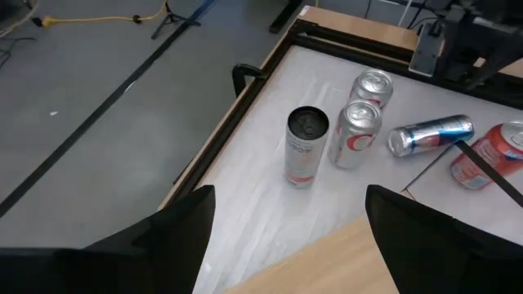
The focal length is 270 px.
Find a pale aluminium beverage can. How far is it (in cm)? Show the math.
Position in the image: (373, 89)
Endpoints: (353, 83), (392, 92)
Span in pixels = sqrt((392 - 353)^2 + (92 - 83)^2) = 40 px
Physical span: about 6.2 cm
Distance = focal length * physical span / span in pixels = 270 * 6.2 / 40 = 41.9 cm
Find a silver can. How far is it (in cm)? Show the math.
Position in the image: (358, 126)
Endpoints: (336, 128), (372, 140)
Span in pixels = sqrt((372 - 336)^2 + (140 - 128)^2) = 38 px
Physical span: about 5.6 cm
Distance = focal length * physical span / span in pixels = 270 * 5.6 / 38 = 39.8 cm
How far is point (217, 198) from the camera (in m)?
0.463
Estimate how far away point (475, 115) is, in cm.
52.6
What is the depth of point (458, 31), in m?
0.385
